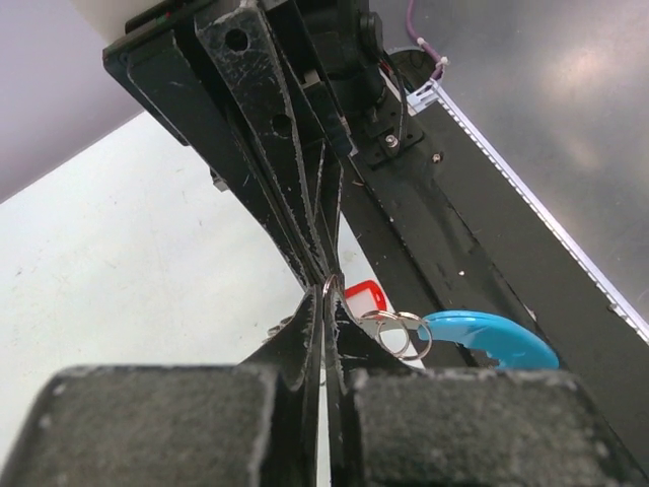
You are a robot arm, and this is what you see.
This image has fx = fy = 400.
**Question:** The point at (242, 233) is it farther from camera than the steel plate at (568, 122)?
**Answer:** yes

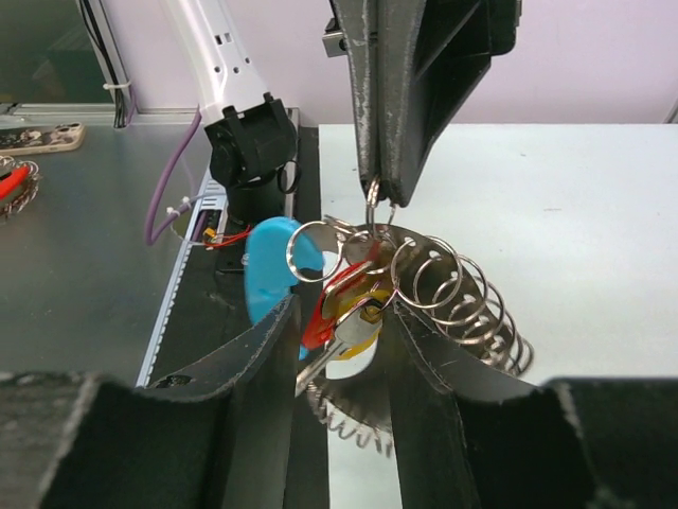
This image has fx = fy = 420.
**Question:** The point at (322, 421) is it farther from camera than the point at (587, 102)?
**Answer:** no

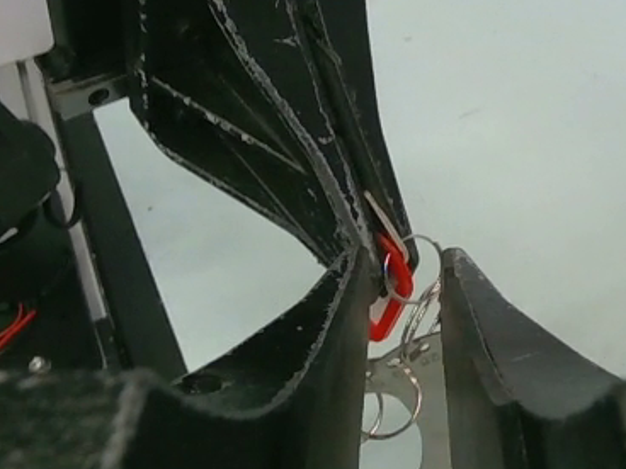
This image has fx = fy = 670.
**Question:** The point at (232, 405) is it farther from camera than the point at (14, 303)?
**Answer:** no

